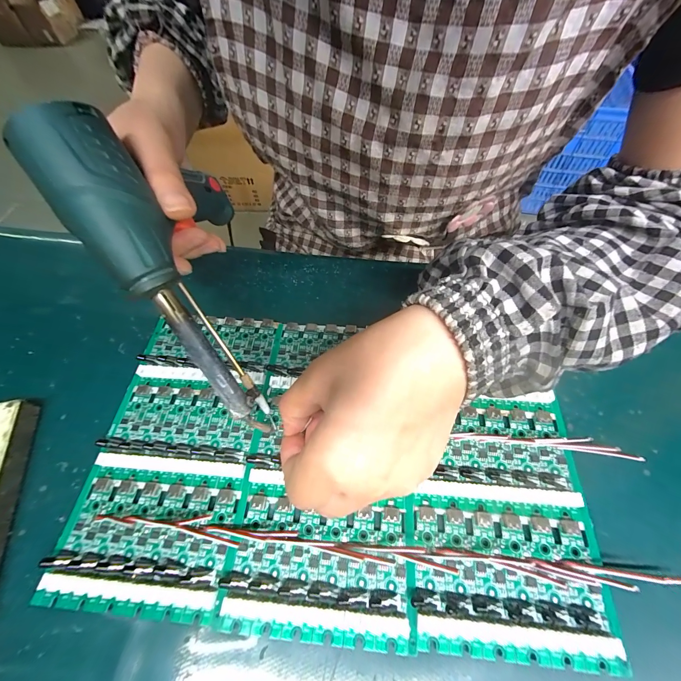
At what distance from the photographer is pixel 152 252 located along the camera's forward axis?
151mm

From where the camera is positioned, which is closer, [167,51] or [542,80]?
[542,80]

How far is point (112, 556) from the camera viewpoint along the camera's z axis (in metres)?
0.17

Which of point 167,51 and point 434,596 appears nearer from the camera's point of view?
point 434,596

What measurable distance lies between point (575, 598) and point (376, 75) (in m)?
0.29

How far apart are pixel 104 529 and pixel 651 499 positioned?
1.074 ft

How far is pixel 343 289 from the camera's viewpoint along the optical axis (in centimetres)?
26.9

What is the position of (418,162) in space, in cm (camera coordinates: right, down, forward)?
(4.7, -10.7, 18.2)

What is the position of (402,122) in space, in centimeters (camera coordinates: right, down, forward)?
(3.4, -12.0, 16.7)

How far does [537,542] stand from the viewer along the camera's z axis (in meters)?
0.17

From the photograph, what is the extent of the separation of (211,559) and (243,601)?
2.9 centimetres

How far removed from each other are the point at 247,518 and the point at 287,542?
28mm

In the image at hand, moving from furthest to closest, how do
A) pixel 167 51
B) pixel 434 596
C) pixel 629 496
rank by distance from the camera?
pixel 167 51, pixel 629 496, pixel 434 596

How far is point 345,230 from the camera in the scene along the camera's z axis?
0.833ft

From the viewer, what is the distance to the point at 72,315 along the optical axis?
0.867 feet

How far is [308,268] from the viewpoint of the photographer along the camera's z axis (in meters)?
0.28

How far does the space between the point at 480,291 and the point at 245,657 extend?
217 millimetres

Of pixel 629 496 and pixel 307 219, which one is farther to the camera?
pixel 307 219

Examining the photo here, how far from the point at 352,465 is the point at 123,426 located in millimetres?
177

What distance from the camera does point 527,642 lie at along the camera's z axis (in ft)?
0.48

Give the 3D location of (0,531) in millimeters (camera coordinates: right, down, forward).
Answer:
(-201, 113, 179)

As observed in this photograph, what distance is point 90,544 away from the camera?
7.00 inches

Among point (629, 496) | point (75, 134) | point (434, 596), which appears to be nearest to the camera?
point (75, 134)
